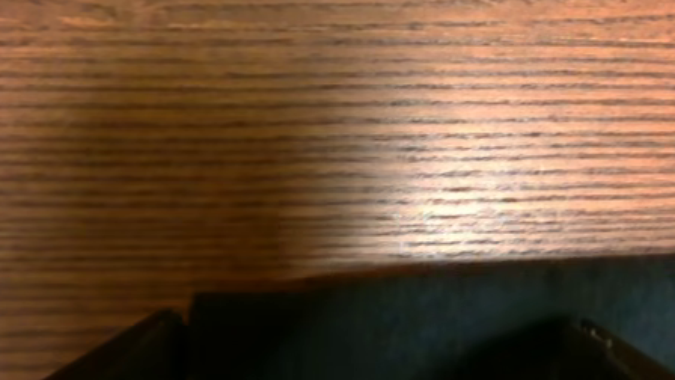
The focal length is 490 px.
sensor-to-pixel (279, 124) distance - 11 cm
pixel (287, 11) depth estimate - 11 cm
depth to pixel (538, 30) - 11 cm
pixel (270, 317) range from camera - 10 cm
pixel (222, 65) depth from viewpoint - 11 cm
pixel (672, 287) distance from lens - 10 cm
